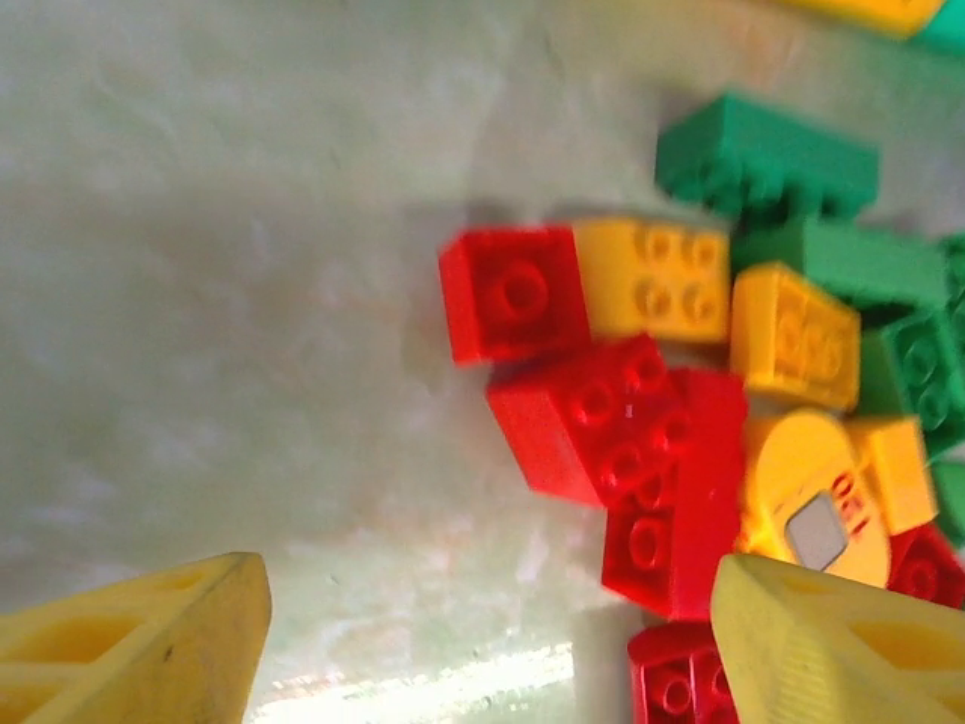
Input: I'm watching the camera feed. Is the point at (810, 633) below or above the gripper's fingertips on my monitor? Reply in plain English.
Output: The point at (810, 633) appears below the gripper's fingertips in the photo.
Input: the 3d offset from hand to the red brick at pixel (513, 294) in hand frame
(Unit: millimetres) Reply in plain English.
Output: Move 5 millimetres to the right, 14 millimetres up and 70 millimetres forward.
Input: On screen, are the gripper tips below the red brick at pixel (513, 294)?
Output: Yes.
